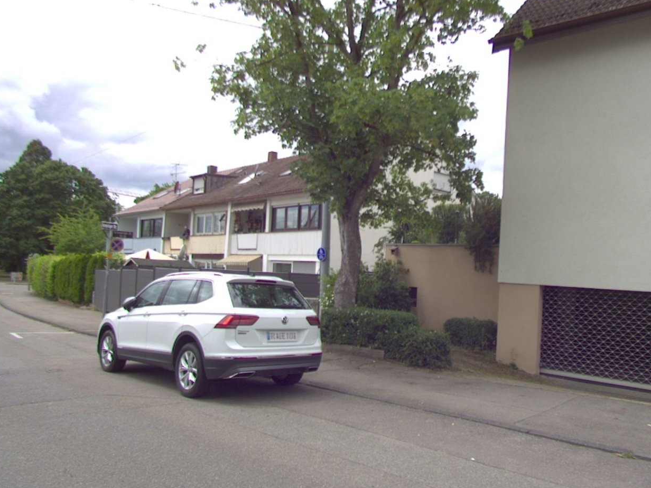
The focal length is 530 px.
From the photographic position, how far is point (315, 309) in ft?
24.7

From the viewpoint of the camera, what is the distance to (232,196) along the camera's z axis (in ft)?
95.7

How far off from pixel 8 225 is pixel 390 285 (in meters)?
74.2

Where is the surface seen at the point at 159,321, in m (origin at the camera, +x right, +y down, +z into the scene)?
(-2.35, 1.08, 7.62)

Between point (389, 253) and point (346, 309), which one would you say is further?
point (389, 253)

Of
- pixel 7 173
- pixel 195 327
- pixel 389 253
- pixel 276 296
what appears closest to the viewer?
pixel 195 327

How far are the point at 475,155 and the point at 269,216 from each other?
1652 centimetres

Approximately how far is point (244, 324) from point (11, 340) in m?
7.29

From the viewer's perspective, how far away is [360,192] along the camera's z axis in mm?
11052

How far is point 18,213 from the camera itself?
2938 inches

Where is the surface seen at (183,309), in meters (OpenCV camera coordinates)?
(-1.90, 0.85, 7.18)

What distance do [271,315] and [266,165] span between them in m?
29.3

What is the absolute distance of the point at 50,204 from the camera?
7667 centimetres

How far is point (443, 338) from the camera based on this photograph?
384 inches

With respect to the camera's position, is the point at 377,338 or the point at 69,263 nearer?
the point at 377,338

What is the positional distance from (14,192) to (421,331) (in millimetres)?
80486

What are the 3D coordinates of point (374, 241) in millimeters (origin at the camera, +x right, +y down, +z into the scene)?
(2344, -109, 25002)

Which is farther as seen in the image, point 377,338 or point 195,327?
point 377,338

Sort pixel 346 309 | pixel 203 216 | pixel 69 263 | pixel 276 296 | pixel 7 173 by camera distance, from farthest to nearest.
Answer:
pixel 7 173 → pixel 203 216 → pixel 69 263 → pixel 346 309 → pixel 276 296

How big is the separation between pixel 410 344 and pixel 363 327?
121cm

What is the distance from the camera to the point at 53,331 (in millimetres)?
14081

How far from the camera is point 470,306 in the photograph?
14.7 metres

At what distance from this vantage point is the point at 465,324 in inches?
557
